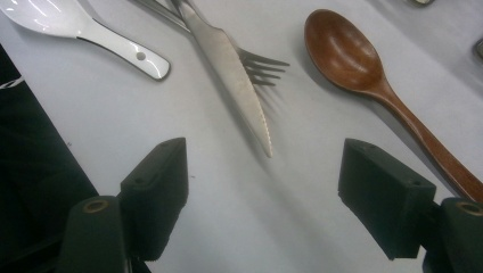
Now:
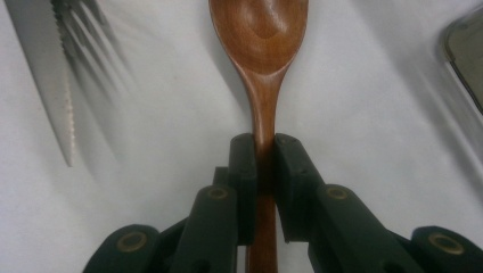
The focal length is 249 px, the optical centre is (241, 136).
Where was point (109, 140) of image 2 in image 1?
[275, 145]
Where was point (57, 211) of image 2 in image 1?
[243, 203]
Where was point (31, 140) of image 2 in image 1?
[220, 153]
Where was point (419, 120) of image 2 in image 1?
[480, 102]
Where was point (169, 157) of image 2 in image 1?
[318, 151]
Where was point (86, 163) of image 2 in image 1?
[260, 164]
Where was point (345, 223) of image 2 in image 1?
on the gripper
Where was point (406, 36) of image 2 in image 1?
[450, 54]
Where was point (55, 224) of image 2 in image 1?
[242, 214]
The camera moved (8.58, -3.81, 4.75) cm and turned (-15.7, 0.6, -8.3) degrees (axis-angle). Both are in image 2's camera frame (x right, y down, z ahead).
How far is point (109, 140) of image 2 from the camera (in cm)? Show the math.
In image 1: (275, 145)
Lens distortion: small
Without the rotation = (275, 145) rotated by (15.7, -0.6, 8.3) degrees = (277, 81)
Parallax in x = 277 − 109 = 168 px
Pixels from centre = 277 − 241 = 36 px
Depth = (focal length × move right − pixels from centre × move ahead) ÷ parallax = (249 × 8.58 − 36 × 4.75) ÷ 168 = (2136.42 − 171) ÷ 168 = 1965.42 ÷ 168 = 11.7 cm
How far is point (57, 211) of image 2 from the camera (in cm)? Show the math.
In image 1: (243, 203)
Lens distortion: small
Without the rotation = (243, 203) rotated by (15.7, -0.6, 8.3) degrees = (236, 133)
Parallax in x = 236 − 57 = 179 px
Pixels from centre = 236 − 241 = -5 px
Depth = (focal length × move right − pixels from centre × move ahead) ÷ parallax = (249 × 8.58 − (-5) × 4.75) ÷ 179 = (2136.42 − (-23.75)) ÷ 179 = 2160.17 ÷ 179 = 12.1 cm
